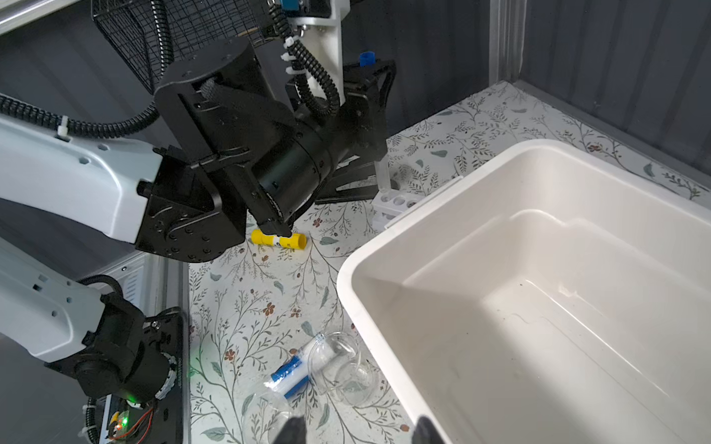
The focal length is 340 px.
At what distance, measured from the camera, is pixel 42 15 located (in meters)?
0.439

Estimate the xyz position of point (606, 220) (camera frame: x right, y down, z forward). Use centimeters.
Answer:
(21.1, 0.0, 28.2)

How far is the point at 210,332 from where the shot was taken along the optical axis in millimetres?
496

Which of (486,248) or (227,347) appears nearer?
(486,248)

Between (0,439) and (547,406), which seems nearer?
(547,406)

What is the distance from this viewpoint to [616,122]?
56.1 centimetres

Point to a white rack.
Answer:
(395, 203)

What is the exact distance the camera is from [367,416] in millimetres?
360

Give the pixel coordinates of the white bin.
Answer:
[468, 172]

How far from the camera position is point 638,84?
50.3cm

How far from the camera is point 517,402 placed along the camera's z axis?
1.068ft

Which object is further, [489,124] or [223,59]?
[489,124]

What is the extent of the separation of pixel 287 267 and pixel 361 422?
0.255 m

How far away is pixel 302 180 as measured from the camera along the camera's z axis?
0.278 metres

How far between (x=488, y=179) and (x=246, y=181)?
0.685 ft

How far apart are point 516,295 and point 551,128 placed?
1.054 ft

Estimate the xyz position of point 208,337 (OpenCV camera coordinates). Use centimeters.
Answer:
(-21.6, 16.0, 49.1)

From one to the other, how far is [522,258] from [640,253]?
127 mm

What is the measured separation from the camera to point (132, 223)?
254mm
